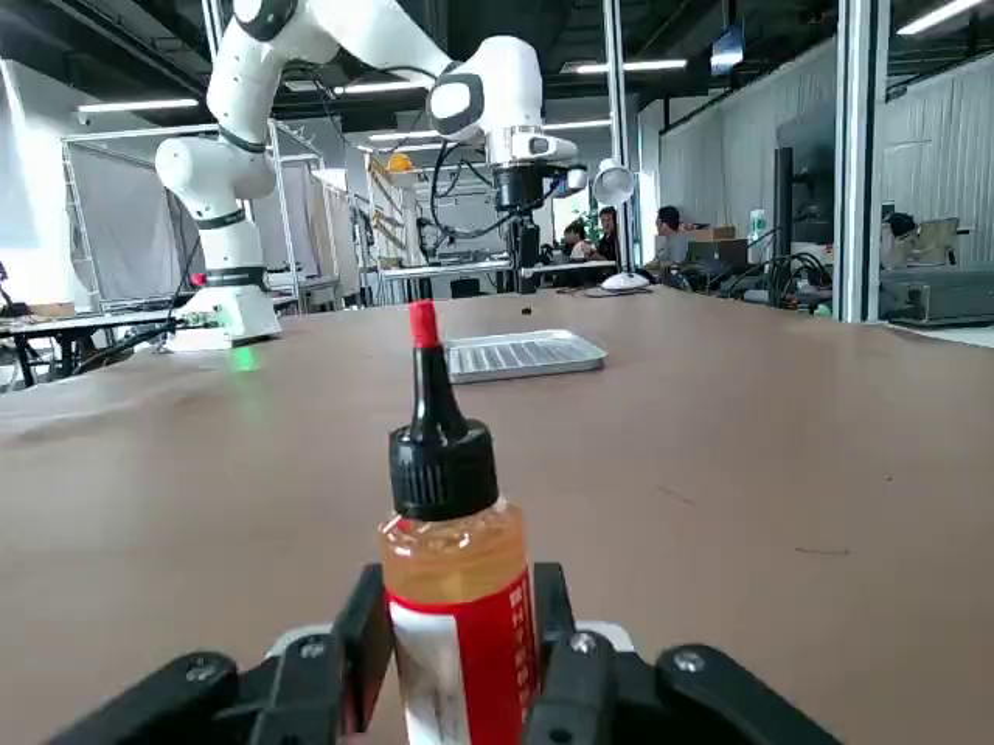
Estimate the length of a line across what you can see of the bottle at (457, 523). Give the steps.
Actual size ≈ 2.9 cm
Edge pixels: (380, 532), (520, 516)
Size in pixels = sqrt((520 - 380)^2 + (532 - 516)^2) = 141 px
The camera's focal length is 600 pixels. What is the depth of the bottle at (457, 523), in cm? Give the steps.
Distance from the camera = focal length * actual size / size in pixels = 600 * 2.9 / 141 = 12.3 cm
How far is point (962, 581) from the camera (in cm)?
23.0
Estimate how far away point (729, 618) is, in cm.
22.0
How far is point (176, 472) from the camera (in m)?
0.44
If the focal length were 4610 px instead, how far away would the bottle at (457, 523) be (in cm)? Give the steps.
Distance from the camera = focal length * actual size / size in pixels = 4610 * 2.9 / 141 = 94.8 cm
